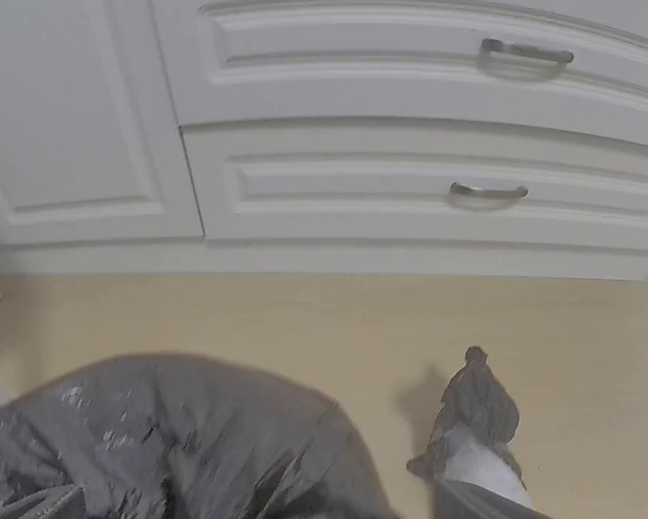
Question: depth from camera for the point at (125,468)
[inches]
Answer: 6.1 in.

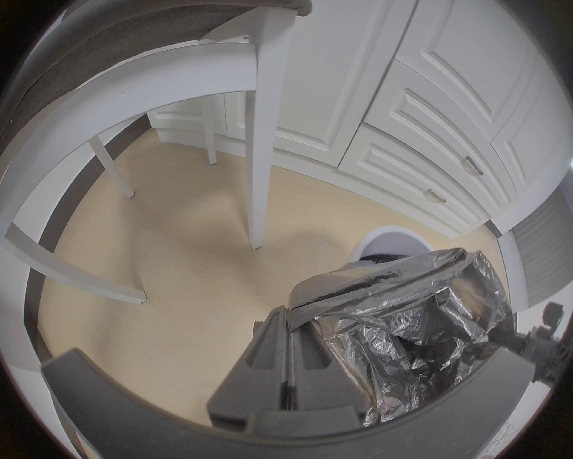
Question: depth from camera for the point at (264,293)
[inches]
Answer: 13.9 in.

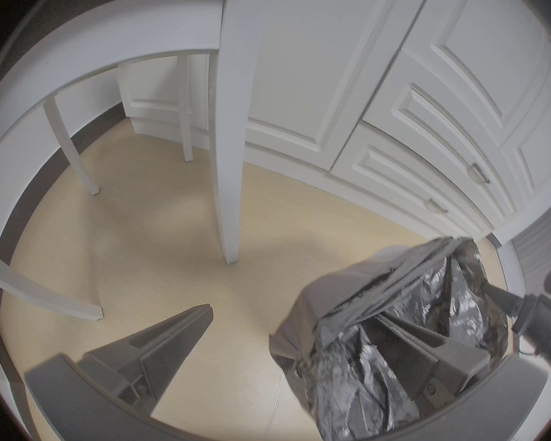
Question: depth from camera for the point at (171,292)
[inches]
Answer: 11.3 in.

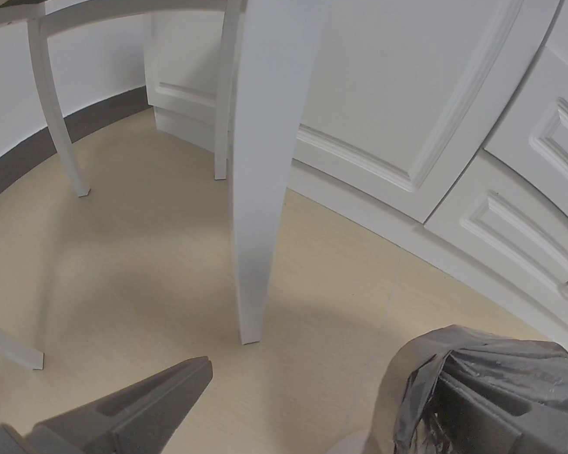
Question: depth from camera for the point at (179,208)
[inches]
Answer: 17.4 in.

